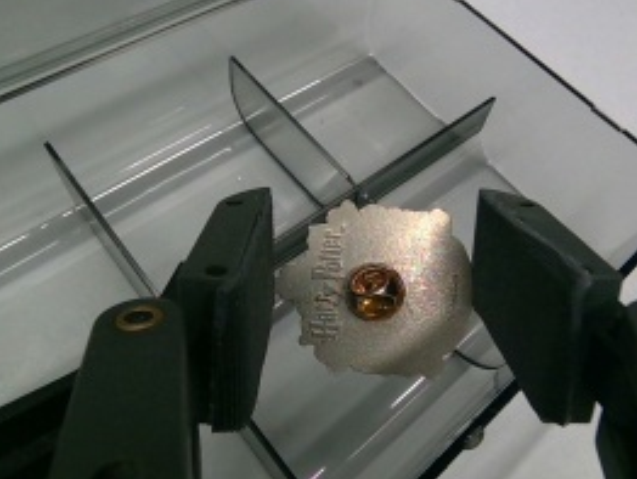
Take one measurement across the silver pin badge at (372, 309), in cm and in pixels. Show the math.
Actual size ≈ 3.2 cm
Edge pixels: (367, 373), (381, 208)
Apparent size = √((381 - 367)² + (373 - 208)²) = 166 px
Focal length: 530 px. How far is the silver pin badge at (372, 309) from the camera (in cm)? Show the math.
Distance = focal length × actual size / apparent size = 530 × 3.2 / 166 = 10.2 cm
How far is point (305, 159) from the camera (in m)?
0.158
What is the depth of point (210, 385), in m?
0.077
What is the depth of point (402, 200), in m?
0.172
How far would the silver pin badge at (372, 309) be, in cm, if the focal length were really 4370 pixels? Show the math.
Distance = focal length × actual size / apparent size = 4370 × 3.2 / 166 = 84.2 cm
